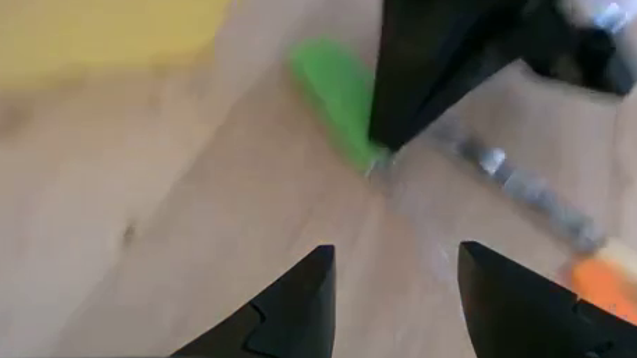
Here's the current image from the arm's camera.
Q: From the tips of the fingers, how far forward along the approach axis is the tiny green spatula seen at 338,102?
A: 10.3 cm.
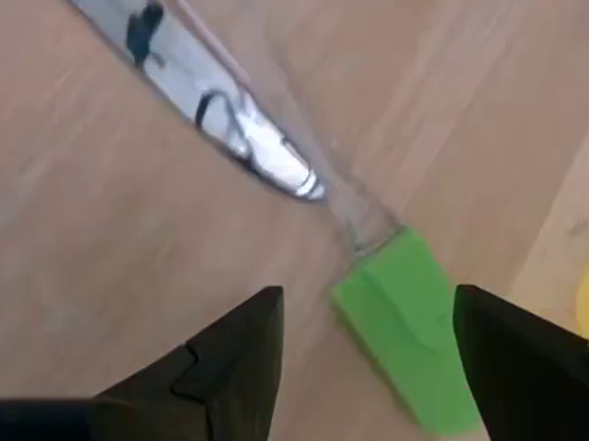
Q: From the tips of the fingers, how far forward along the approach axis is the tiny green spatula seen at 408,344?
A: 2.3 cm.
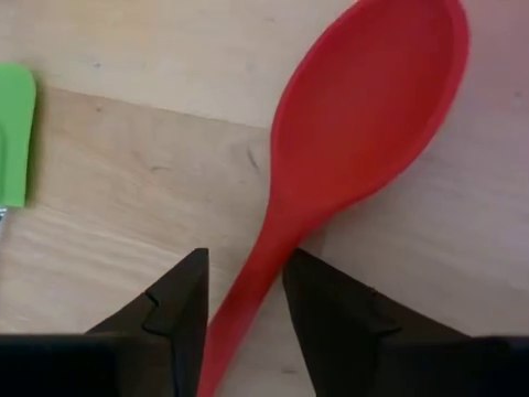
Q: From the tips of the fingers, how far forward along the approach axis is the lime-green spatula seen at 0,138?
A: 4.4 cm.
